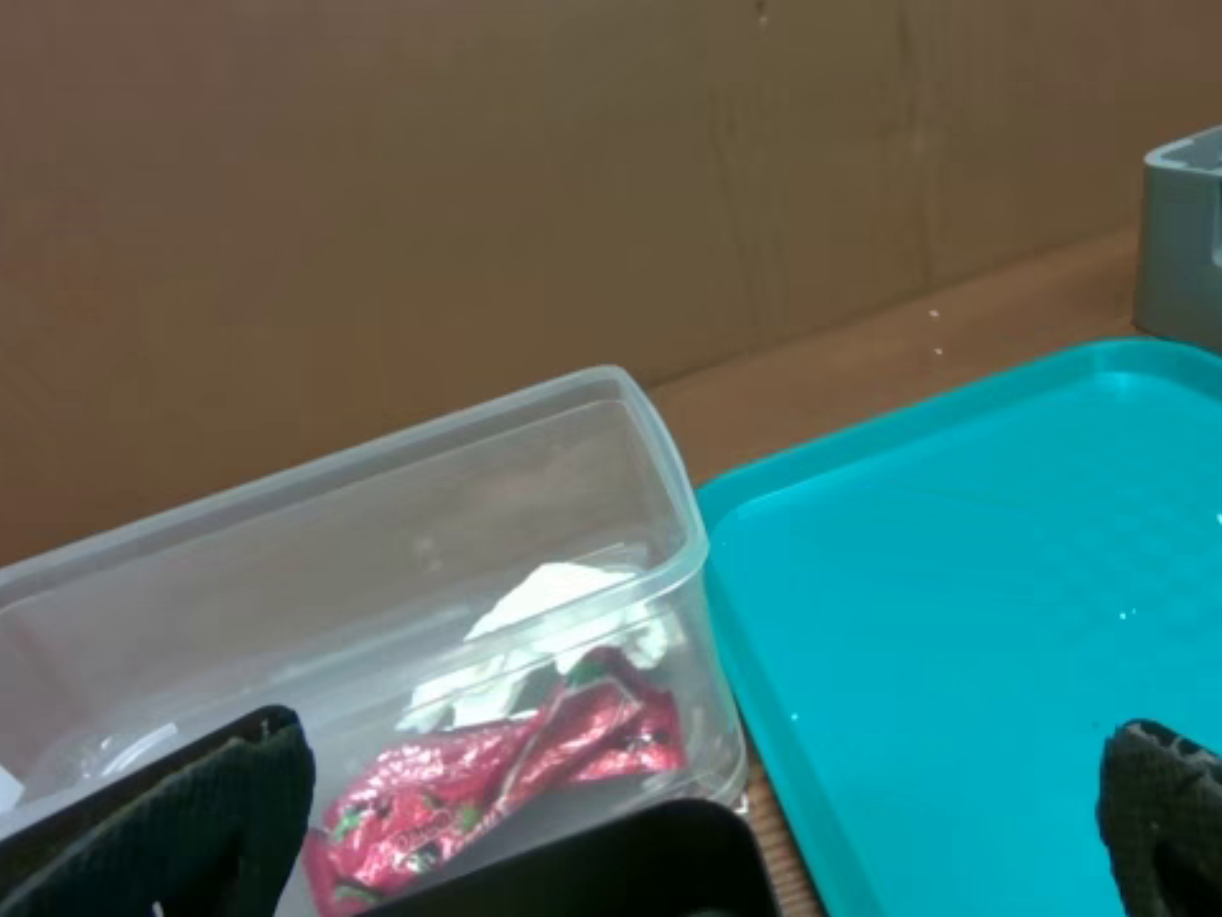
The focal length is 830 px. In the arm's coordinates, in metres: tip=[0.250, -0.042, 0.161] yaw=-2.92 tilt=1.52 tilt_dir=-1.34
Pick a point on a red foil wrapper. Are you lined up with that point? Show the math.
Red foil wrapper: at (444, 785)
Where the gripper would land, going straight down: below the picture
Offset right in the picture ≈ -0.130 m
Offset up in the picture ≈ 0.134 m
Picture right, in the arm's axes = (cos(yaw), sin(yaw)) = (cos(-2.92), sin(-2.92)) = (-0.976, -0.220)
Picture up, in the arm's axes = (-sin(yaw), cos(yaw)) = (0.220, -0.976)
Move = offset right × picture right + offset up × picture up = -0.130 × (-0.976, -0.220) + 0.134 × (0.220, -0.976) = (0.156, -0.102) m
Goal = tip + move = (0.250, -0.042) + (0.156, -0.102) = (0.406, -0.144) m
Distance to move = √(0.156² + (-0.102)²) = 0.186 m
Lined up (within 0.02 m)? 0.186 ≥ 0.02, so no
